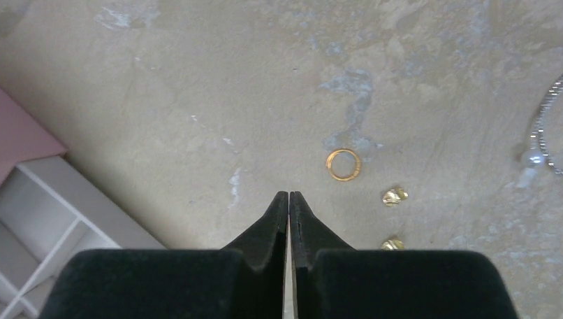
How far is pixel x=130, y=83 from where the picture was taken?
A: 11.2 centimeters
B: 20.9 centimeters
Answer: B
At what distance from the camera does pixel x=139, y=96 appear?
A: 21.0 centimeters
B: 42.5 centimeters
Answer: A
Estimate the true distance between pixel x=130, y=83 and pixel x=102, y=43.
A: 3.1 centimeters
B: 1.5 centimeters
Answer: A
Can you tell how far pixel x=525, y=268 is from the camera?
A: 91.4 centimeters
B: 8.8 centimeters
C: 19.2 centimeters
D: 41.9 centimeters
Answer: C
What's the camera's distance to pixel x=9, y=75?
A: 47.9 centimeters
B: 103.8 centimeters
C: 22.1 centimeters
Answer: C
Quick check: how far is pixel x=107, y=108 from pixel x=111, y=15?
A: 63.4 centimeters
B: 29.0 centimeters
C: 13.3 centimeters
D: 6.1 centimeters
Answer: D
